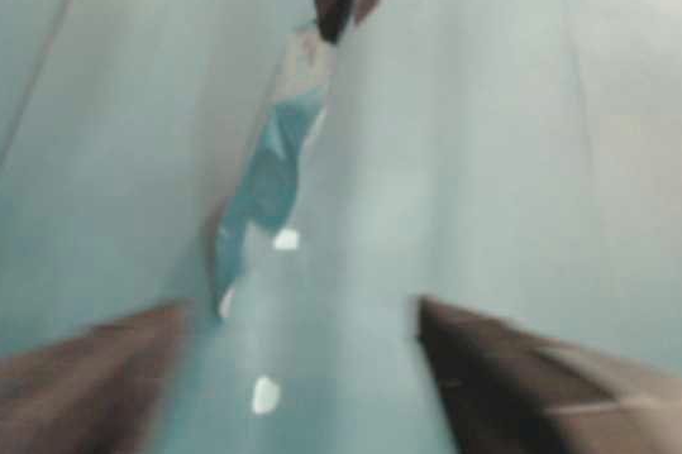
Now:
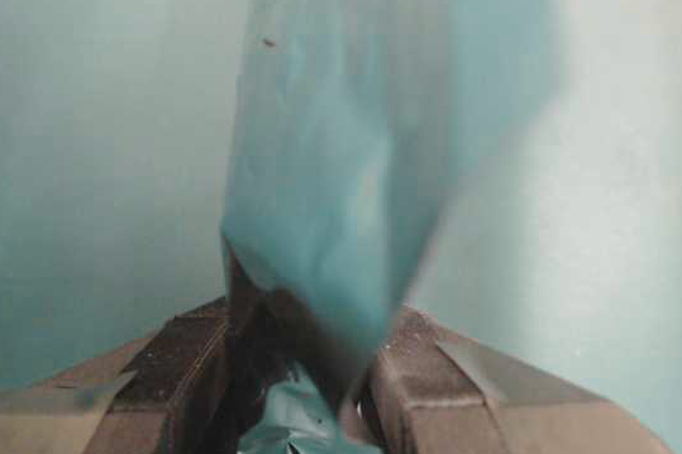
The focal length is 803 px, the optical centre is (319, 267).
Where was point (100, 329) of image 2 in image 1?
[175, 223]
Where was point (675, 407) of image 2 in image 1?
[421, 278]
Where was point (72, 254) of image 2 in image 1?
[163, 194]
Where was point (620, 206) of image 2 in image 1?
[407, 198]
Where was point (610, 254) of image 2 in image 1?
[400, 217]
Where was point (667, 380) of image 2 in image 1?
[419, 267]
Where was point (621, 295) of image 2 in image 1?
[403, 233]
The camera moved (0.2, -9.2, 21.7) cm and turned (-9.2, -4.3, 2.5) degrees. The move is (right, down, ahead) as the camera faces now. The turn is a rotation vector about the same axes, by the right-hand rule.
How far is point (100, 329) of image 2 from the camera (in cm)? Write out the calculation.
Same point in image 1: (175, 223)
Lens distortion: small
With the camera's turn undone = (175, 223) rotated by (9.2, 4.3, -2.5) degrees = (230, 98)
Disparity in y = 98 - 329 = -231 px
Pixels from centre = 98 - 267 = -169 px
Depth = (focal length · move down - pixels from centre · move ahead) / disparity = (803 · (-9.2) - (-169) · 21.7) / (-231) = (-7387.6 - (-3667.3)) / (-231) = -3720.3 / (-231) = 16.1 cm
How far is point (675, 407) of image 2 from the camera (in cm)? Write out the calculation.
Same point in image 1: (421, 278)
Lens distortion: small
With the camera's turn undone = (421, 278) rotated by (9.2, 4.3, -2.5) degrees = (482, 142)
Disparity in y = 142 - 407 = -265 px
Pixels from centre = 142 - 267 = -125 px
Depth = (focal length · move down - pixels from centre · move ahead) / disparity = (803 · (-9.2) - (-125) · 21.7) / (-265) = (-7387.6 - (-2712.5)) / (-265) = -4675.1 / (-265) = 17.6 cm
